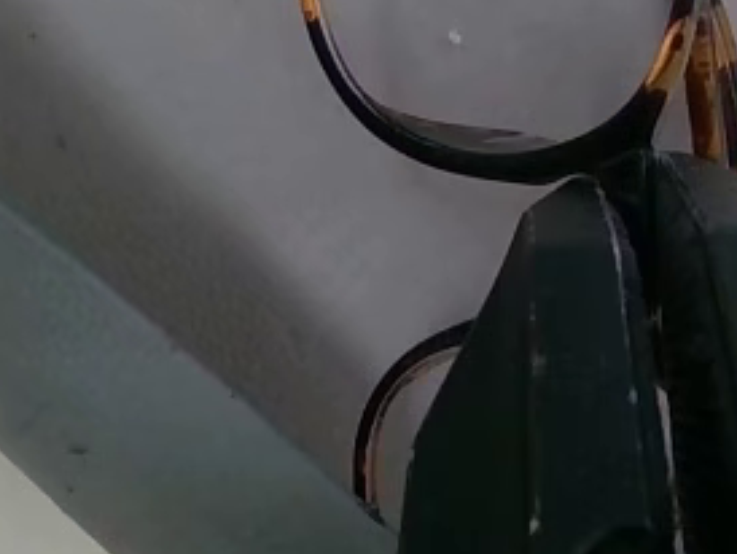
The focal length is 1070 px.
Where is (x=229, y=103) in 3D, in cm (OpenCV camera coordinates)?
(-1.8, -2.4, 14.7)

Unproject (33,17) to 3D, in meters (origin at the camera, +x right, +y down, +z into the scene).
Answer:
(-0.043, -0.034, 0.143)

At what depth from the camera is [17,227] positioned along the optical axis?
104 millimetres

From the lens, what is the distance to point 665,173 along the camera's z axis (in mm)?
85

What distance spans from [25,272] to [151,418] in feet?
0.06

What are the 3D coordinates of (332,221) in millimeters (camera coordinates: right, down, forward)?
(-4, -7, 146)

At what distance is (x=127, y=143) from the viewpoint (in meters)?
0.14

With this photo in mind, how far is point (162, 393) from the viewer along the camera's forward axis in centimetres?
10.1

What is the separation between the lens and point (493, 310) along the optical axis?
7.3cm

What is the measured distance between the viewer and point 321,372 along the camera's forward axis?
140 mm

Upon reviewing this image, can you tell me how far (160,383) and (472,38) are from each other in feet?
0.23

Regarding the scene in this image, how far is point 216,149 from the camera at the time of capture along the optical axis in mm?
145

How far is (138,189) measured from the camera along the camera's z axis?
0.461 ft

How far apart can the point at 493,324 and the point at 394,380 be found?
0.07 m

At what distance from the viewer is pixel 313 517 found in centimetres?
10.1
